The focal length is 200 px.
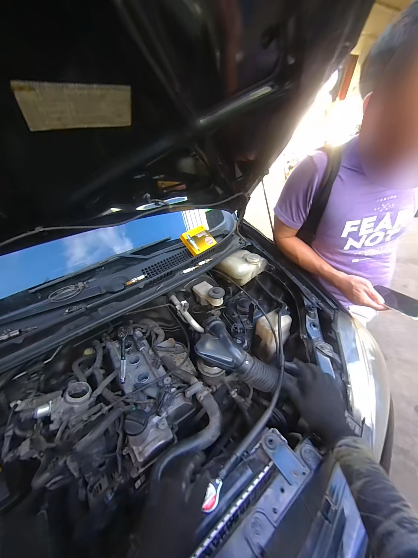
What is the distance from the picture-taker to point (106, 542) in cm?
58.6

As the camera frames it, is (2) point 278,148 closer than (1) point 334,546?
No

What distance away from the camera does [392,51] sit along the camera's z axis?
0.39 meters

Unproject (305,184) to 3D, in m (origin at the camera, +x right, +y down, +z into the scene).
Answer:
(0.283, -0.276, 0.594)

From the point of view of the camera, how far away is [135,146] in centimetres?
44.2

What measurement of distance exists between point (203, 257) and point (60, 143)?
478 mm

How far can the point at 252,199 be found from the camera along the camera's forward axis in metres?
1.30

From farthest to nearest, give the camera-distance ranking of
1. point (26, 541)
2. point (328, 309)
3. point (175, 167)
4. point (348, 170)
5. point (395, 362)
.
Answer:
point (395, 362), point (175, 167), point (328, 309), point (348, 170), point (26, 541)

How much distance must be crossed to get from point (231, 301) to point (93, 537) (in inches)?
33.50

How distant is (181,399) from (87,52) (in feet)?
2.50

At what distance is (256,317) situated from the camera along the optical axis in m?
0.82

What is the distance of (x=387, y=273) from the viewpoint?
709 millimetres

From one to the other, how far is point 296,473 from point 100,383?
1.836 feet

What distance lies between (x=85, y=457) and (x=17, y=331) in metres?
0.35

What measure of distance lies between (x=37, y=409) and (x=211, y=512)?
477mm

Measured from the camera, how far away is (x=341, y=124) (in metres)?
0.90

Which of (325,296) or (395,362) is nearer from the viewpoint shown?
(325,296)

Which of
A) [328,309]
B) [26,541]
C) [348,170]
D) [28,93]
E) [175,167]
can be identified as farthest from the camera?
[175,167]

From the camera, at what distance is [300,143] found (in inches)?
40.99

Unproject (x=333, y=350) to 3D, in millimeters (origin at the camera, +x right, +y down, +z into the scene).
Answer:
(383, 220, 627)

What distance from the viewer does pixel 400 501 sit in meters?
0.30

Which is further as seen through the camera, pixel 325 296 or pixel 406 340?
pixel 406 340

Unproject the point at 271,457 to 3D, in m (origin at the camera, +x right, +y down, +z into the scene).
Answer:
(0.133, 0.382, 0.434)
